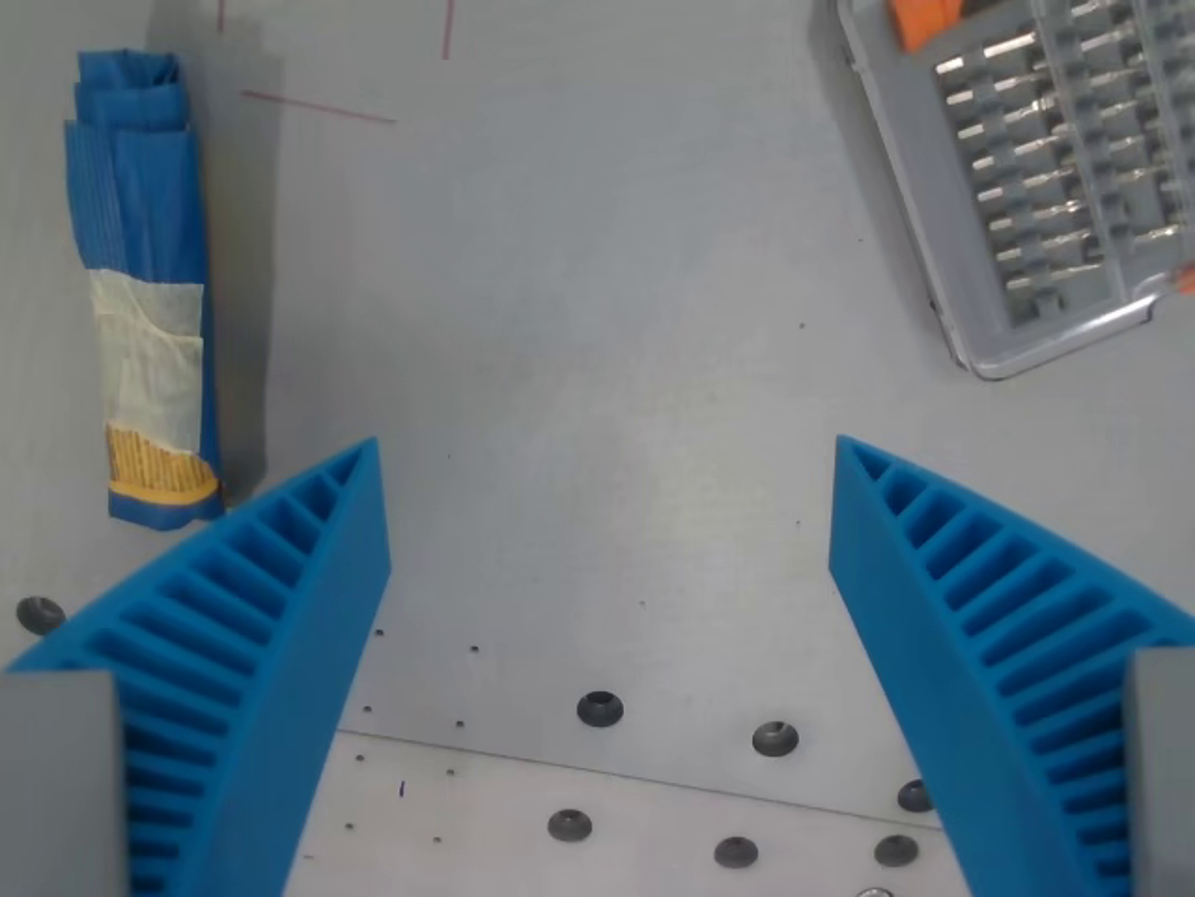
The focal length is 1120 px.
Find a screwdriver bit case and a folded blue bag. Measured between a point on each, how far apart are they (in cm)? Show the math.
Screwdriver bit case: pixel (1046, 169), depth ~ 33.1 cm
Folded blue bag: pixel (140, 281), depth ~ 32.8 cm
Offset in the image plane ~ 26.4 cm
Depth offset = 33.1 - 32.8 = 0.3 cm
Total distance = sqrt(offset in the image plane**2 + depth offset**2) = sqrt(26.4**2 + 0.3**2) = 26.4 cm
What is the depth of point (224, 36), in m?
0.331
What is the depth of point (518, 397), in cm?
37.9
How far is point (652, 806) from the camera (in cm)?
45.9
